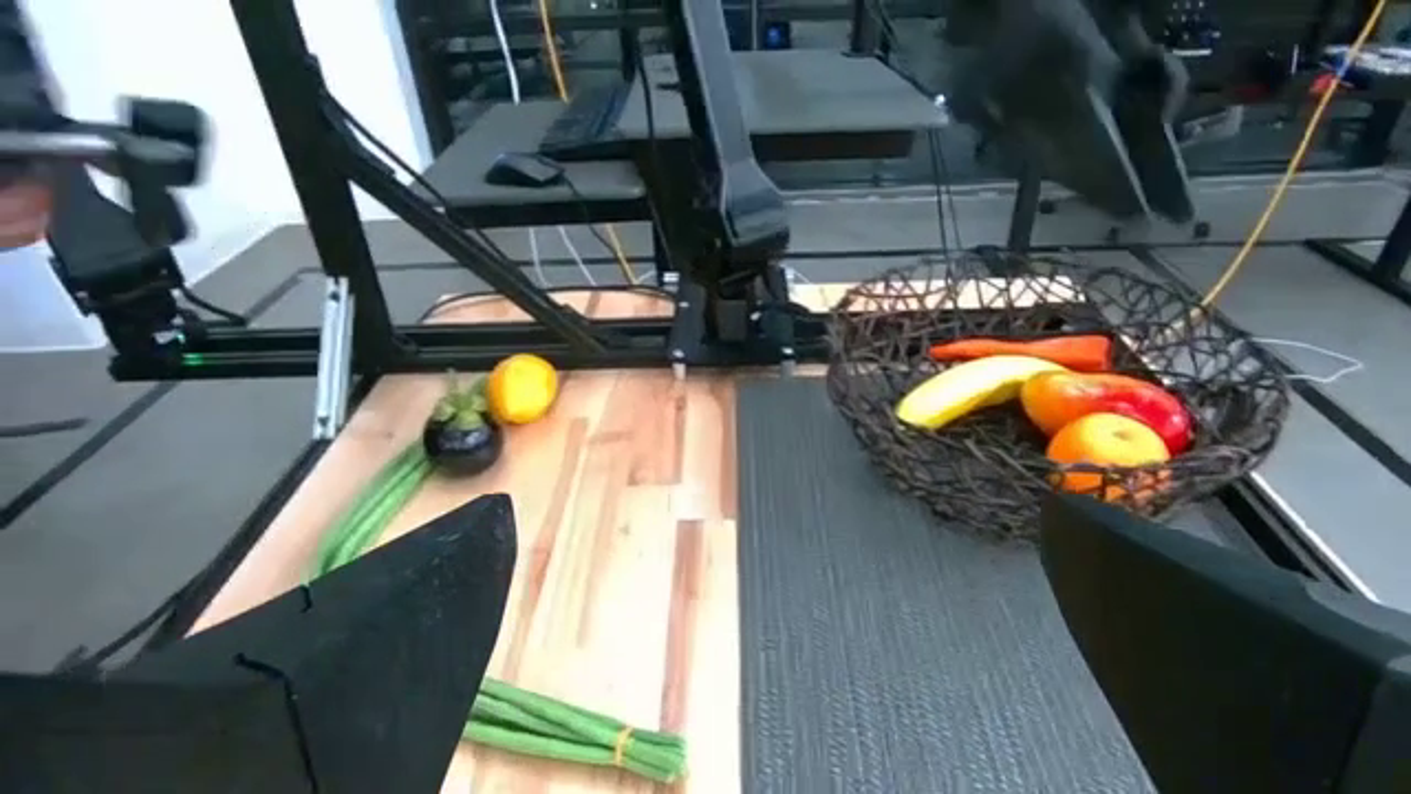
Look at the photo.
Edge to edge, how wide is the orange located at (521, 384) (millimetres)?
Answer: 62
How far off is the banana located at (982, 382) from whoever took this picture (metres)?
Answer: 0.593
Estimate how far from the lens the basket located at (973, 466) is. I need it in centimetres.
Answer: 45.3
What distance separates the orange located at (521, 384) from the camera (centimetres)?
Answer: 63.4
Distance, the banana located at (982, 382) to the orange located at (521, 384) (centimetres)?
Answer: 39.6
